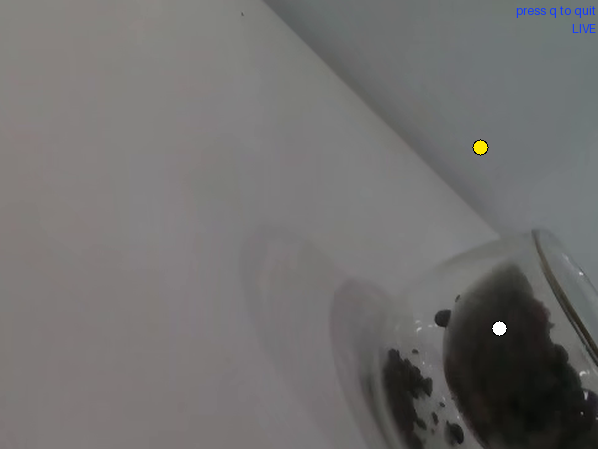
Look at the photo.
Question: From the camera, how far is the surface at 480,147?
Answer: 57.1 cm

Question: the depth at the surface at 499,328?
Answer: 23.9 cm

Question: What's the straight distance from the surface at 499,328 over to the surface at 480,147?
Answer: 35.3 cm

